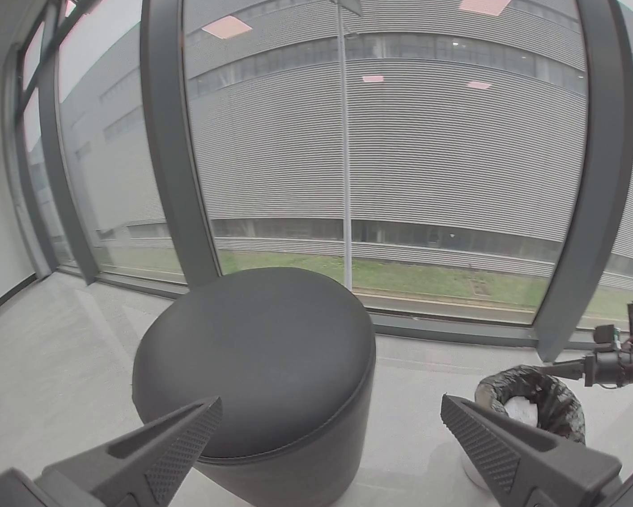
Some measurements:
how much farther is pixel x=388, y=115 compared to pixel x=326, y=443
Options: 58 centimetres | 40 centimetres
40 centimetres
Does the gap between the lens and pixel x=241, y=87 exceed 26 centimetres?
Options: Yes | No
Yes
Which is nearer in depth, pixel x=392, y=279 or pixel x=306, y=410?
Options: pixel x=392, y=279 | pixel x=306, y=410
pixel x=306, y=410
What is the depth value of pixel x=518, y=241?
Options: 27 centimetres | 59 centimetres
59 centimetres
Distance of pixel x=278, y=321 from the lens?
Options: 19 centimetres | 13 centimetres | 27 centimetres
27 centimetres
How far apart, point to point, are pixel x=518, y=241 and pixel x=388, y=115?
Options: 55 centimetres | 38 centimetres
55 centimetres
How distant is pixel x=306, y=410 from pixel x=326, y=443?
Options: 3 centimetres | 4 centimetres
4 centimetres
